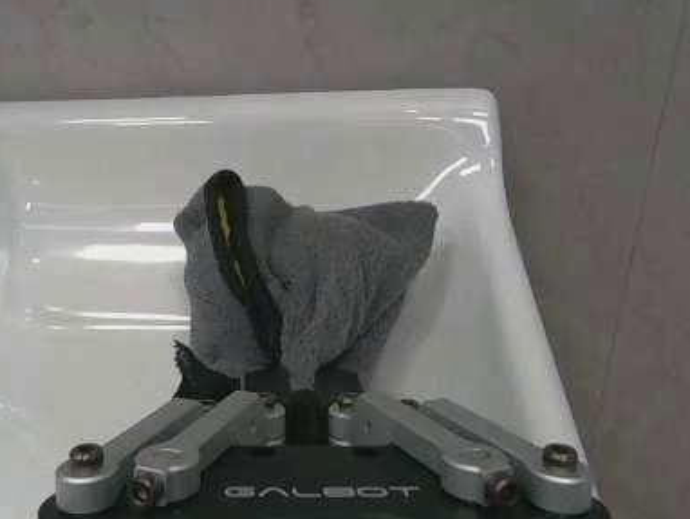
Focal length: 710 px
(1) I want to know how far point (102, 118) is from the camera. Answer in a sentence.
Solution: Relative to the camera, point (102, 118) sits at a depth of 12.0 in.
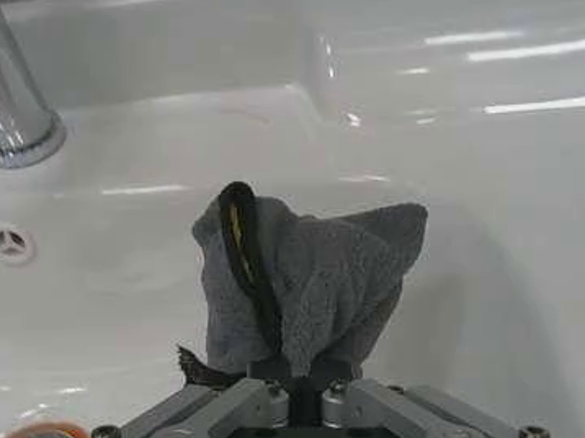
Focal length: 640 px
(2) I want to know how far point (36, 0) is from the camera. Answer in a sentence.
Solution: Relative to the camera, point (36, 0) sits at a depth of 15.3 in.
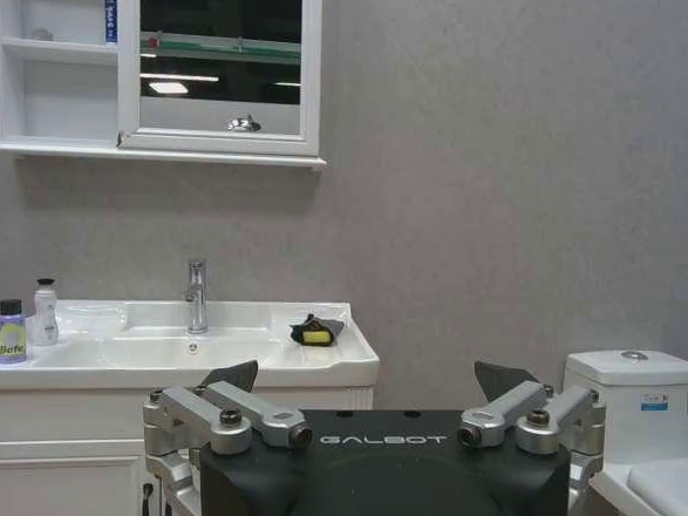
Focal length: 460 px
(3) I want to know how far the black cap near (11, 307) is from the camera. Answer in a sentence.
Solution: Relative to the camera, the black cap near (11, 307) sits at a depth of 33.5 in.
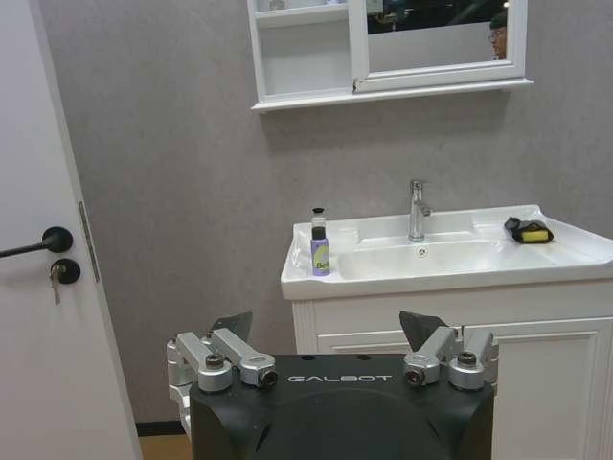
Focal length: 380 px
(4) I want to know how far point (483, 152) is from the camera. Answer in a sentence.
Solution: Relative to the camera, point (483, 152) sits at a depth of 46.7 in.
